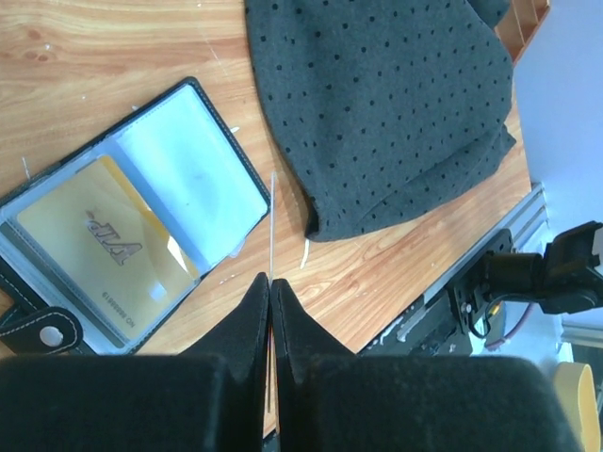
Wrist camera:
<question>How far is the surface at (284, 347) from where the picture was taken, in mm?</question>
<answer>81 mm</answer>
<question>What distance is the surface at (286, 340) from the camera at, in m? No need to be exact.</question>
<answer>0.09 m</answer>
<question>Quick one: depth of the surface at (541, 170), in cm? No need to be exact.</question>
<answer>77 cm</answer>
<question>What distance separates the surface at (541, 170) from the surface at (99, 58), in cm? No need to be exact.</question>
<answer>78 cm</answer>
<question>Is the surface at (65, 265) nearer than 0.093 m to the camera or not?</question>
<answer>No</answer>
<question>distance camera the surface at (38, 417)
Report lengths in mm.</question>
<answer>29 mm</answer>
